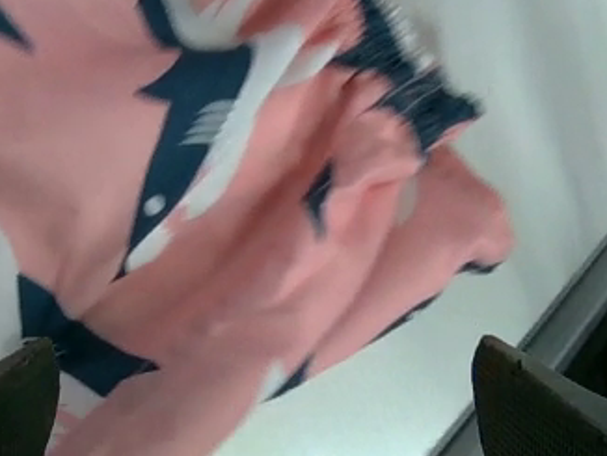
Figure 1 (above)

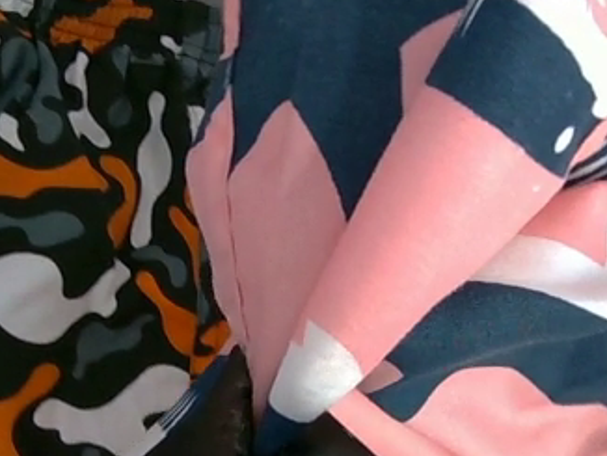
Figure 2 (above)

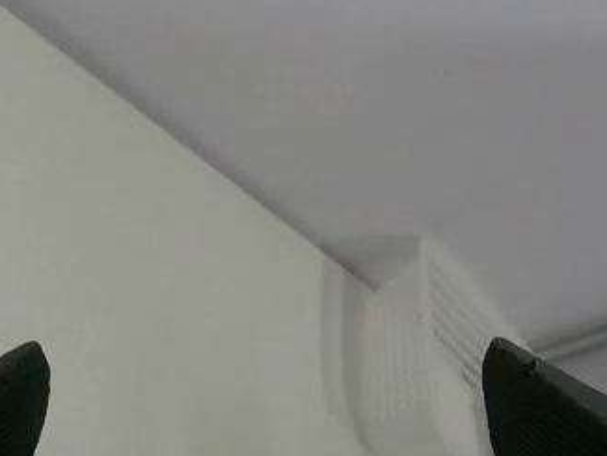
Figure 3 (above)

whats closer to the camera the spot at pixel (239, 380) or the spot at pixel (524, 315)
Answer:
the spot at pixel (239, 380)
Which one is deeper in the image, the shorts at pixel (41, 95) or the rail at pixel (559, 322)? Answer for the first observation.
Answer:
the rail
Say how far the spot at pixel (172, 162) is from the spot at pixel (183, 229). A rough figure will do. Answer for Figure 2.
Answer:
27 millimeters
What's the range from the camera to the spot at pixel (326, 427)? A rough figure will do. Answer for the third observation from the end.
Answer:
277 millimeters
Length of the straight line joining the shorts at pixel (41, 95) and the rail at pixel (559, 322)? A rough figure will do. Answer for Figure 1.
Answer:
335 millimeters
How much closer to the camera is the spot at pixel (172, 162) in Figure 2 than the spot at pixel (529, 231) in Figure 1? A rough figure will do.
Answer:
112 millimeters
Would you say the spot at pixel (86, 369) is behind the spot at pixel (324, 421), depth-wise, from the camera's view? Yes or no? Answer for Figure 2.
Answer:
yes
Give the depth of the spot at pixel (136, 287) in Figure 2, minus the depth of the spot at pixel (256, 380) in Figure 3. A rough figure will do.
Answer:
-363 millimeters
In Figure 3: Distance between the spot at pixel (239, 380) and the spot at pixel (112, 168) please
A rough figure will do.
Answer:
206 millimeters
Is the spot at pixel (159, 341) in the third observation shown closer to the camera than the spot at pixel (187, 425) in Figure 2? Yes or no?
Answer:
no
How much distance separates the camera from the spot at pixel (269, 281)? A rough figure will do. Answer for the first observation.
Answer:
191 millimeters
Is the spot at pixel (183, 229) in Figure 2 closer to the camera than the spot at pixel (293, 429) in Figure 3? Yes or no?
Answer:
yes
